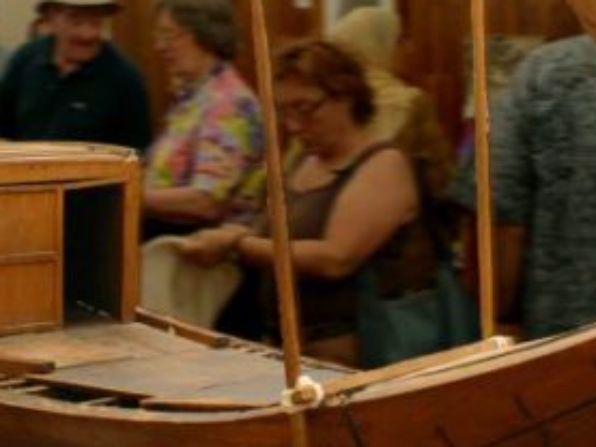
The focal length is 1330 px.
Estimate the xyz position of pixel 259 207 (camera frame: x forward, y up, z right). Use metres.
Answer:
(3.21, 0.04, -0.09)

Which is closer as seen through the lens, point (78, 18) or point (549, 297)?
point (549, 297)

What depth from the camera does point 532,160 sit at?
2510 millimetres

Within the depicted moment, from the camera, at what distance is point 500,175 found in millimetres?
2526

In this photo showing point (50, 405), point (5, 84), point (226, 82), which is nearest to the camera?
point (50, 405)

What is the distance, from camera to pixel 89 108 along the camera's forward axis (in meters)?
3.75

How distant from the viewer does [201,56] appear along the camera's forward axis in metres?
3.37

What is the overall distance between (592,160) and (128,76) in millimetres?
1756

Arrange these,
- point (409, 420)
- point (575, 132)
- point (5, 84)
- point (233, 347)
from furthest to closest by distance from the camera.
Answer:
point (5, 84) → point (575, 132) → point (233, 347) → point (409, 420)

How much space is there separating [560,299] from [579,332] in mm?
1325

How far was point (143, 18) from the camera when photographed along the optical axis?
27.2ft

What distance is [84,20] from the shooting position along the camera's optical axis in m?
3.79

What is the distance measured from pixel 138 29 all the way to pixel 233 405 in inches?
280

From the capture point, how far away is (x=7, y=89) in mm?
4195

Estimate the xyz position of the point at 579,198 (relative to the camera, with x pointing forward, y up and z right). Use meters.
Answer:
(2.43, 0.05, 0.52)

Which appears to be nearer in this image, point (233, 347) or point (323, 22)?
point (233, 347)

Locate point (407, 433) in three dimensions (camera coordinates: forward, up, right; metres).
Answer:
(1.26, -0.20, 0.10)

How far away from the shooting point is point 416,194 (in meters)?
2.80

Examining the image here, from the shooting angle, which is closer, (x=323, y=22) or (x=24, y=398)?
(x=24, y=398)

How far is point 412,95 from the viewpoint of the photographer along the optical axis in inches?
130

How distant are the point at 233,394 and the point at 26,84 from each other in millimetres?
2595

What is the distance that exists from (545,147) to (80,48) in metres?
1.77

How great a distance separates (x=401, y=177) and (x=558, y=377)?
1627mm
